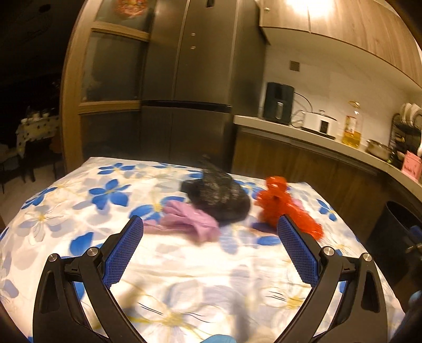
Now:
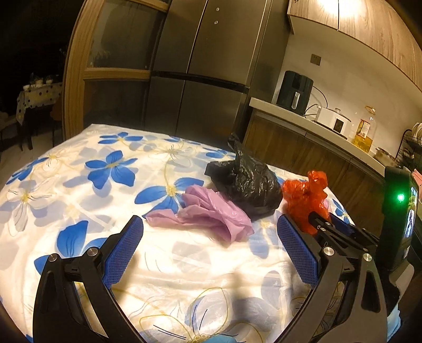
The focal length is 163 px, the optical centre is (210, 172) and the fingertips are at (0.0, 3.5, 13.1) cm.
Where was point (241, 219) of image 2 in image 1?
[206, 221]
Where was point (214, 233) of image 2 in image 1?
[189, 236]
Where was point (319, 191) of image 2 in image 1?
[280, 194]
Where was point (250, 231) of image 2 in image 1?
[216, 232]
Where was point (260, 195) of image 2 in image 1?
[225, 203]
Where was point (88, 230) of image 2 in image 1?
[93, 238]
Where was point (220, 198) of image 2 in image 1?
[190, 207]
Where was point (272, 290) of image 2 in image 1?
[240, 280]
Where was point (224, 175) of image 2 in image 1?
[194, 190]
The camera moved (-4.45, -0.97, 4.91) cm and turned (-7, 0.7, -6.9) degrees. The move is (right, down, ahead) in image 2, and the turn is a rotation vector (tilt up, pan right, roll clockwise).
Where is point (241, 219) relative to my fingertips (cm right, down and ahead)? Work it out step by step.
In image 1: (206, 221)
Lens distortion: small
With the camera's turn undone = (206, 221) rotated by (7, -0.7, 6.9) degrees = (200, 199)
Parallax in x = 200 - 241 = -41 px
Pixels from centre = 200 - 210 = -10 px
Depth = (focal length * move right - pixels from centre * move ahead) / parallax = (163 * (-4.45) - (-10) * 4.91) / (-41) = (-725.35 - (-49.1)) / (-41) = -676.25 / (-41) = 16.5 cm
Right of the camera ~ 3.3 cm
Down from the camera ~ 4.9 cm
Offset = (right, down, depth) - fingertips = (3.3, 4.9, 16.5) - (0.0, 3.5, 13.1) = (3.3, 1.4, 3.4) cm
If I closed now, would that point be between the fingertips? no
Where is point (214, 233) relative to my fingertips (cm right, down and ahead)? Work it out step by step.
In image 1: (189, 236)
Lens distortion: small
With the camera's turn undone = (189, 236) rotated by (7, -0.7, 6.9) degrees = (182, 211)
Parallax in x = 182 - 214 = -32 px
Pixels from centre = 182 - 210 = -28 px
Depth = (focal length * move right - pixels from centre * move ahead) / parallax = (163 * (-4.45) - (-28) * 4.91) / (-32) = (-725.35 - (-137.48)) / (-32) = -587.87 / (-32) = 18.4 cm
Right of the camera ~ 0.5 cm
Down from the camera ~ 7.2 cm
Offset = (right, down, depth) - fingertips = (0.5, 7.2, 18.4) - (0.0, 3.5, 13.1) = (0.5, 3.7, 5.3) cm
If I closed now, would that point be between the fingertips? no
